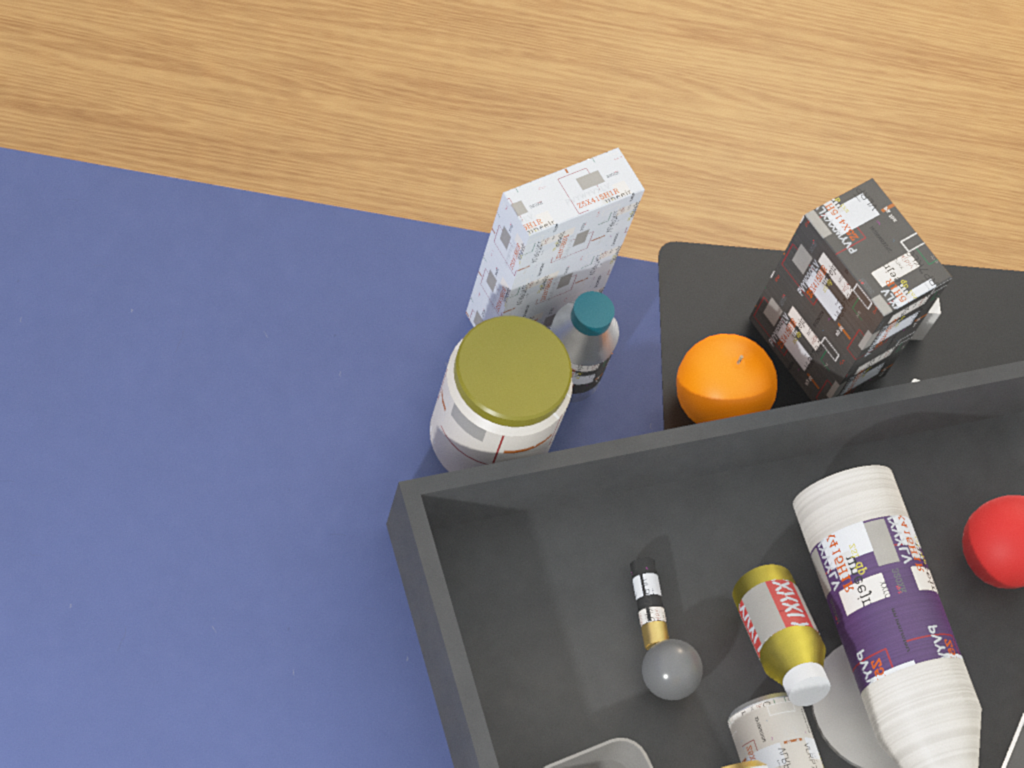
How far does the camera sit from the ball at (x=672, y=669)? Answer in a sentence. -> In this image, the depth of the ball at (x=672, y=669) is roughly 1.6 metres.
How much distance separates the camera from the box at (x=848, y=293)? Answer in a sentence. -> The distance between the lens and the box at (x=848, y=293) is 1.7 metres.
Find the real distance, not the image one, between the ball at (x=672, y=669) and pixel (x=1017, y=635). Answer in a sentence. -> In the real scene, the ball at (x=672, y=669) and pixel (x=1017, y=635) are separated by 0.3 metres, point to point.
Distance of the jar at (x=501, y=394) relative to the box at (x=848, y=293)? Answer in a sentence. -> The straight-line distance between the box at (x=848, y=293) and the jar at (x=501, y=394) is 0.3 metres.
How far apart are pixel (x=581, y=671) and pixel (x=866, y=644) in real space, point to point? Tell me briefly. -> Straight-line distance, pixel (x=581, y=671) to pixel (x=866, y=644): 0.2 metres.
camera to pixel (x=1017, y=635) distance pls
Answer in a sentence. -> The distance between the lens and pixel (x=1017, y=635) is 1.7 metres.
Which one's nearer, pixel (x=891, y=121) or the jar at (x=501, y=394)? Answer in a sentence. -> Out of pixel (x=891, y=121) and the jar at (x=501, y=394), closest to the camera is the jar at (x=501, y=394).
